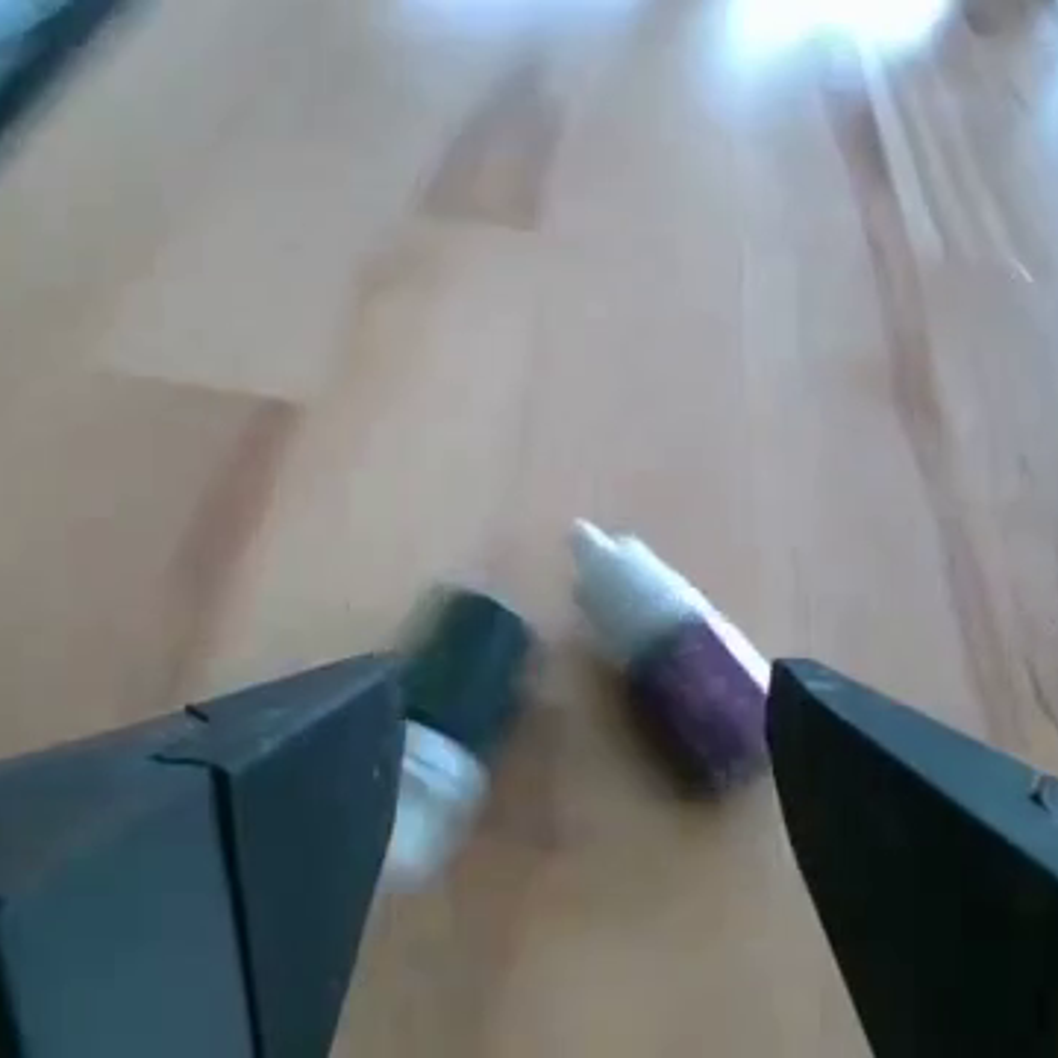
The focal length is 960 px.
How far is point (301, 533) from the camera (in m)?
0.169
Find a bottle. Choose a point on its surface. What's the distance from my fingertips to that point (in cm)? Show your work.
Where the fingertips would meet: at (598, 696), depth ~ 10.9 cm
Bottle: at (697, 671), depth ~ 14.0 cm
Ahead = object depth - fingertip depth = 14.0 - 10.9 = 3.1 cm
Right of the fingertips ~ 1.8 cm
Down from the fingertips ~ 0.2 cm
Straight-line distance = sqrt(ahead**2 + right**2 + down**2) = sqrt(3.1**2 + 1.8**2 + 0.2**2) = 3.6 cm
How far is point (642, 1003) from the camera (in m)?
0.125
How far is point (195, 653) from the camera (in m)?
0.152
